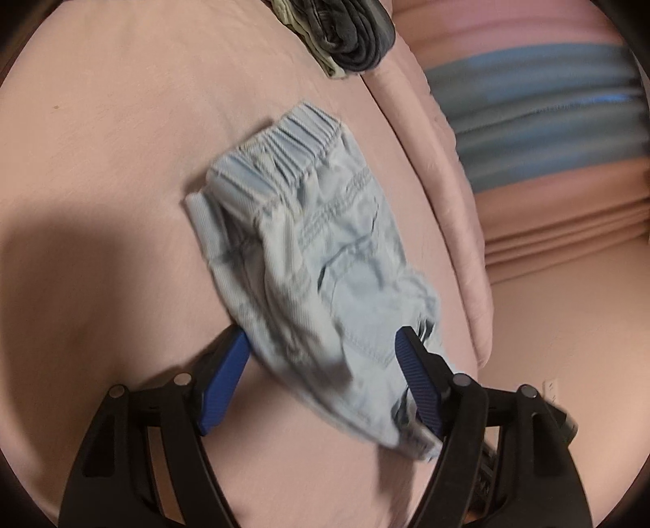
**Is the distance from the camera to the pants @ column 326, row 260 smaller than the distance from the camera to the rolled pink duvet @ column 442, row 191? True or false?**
true

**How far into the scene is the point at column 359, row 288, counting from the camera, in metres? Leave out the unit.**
0.176

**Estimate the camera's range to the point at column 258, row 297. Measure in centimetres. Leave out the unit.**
11.1

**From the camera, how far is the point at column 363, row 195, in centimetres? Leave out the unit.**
16.9

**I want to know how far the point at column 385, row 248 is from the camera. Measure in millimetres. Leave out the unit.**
215

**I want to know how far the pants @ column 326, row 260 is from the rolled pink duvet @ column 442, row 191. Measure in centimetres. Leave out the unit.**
50.8

